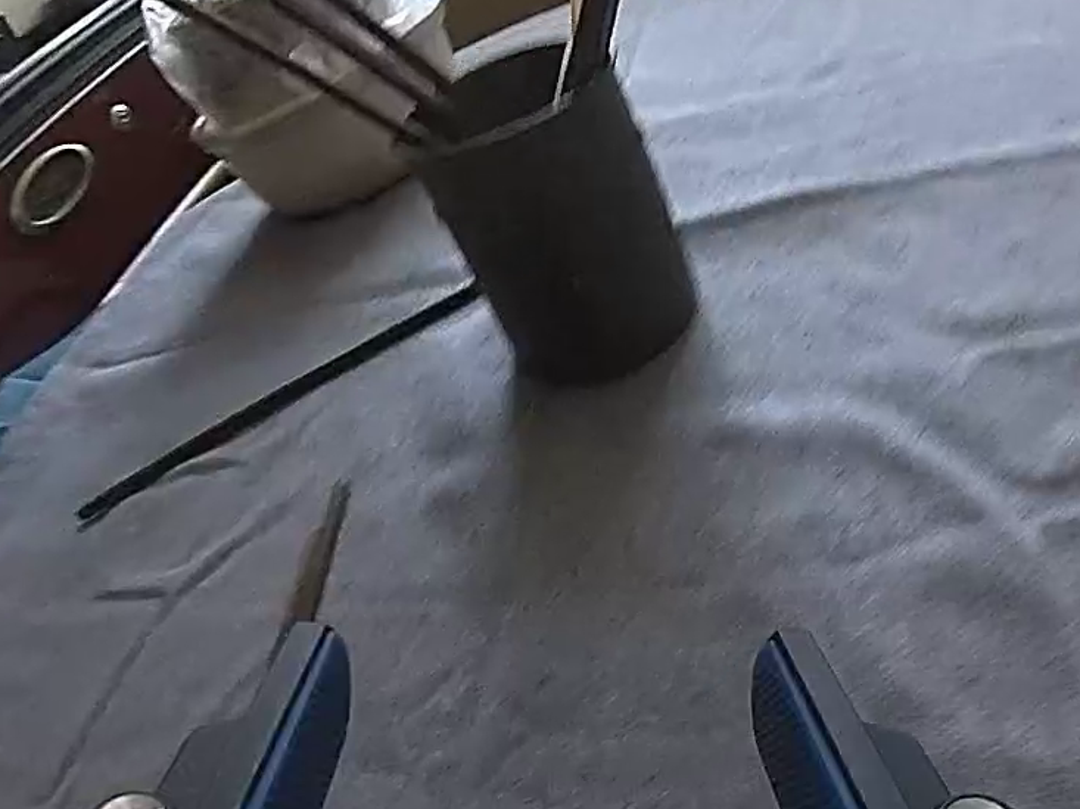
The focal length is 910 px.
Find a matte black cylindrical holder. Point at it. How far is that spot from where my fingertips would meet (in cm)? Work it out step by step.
Where the fingertips would meet: at (546, 652), depth ≈ 12.9 cm
Matte black cylindrical holder: at (560, 218), depth ≈ 28.5 cm
Ahead = object depth − fingertip depth = 28.5 − 12.9 = 15.6 cm
Right of the fingertips ≈ 0.6 cm
Down from the fingertips ≈ -9.5 cm
Distance = √(ahead² + right² + down²) = √(15.6² + 0.6² + (-9.5)²) = 18.3 cm
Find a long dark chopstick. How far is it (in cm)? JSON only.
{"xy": [282, 397], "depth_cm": 40.6}
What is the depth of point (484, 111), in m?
0.323
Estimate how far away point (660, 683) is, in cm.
22.6
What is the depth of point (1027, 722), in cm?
17.5
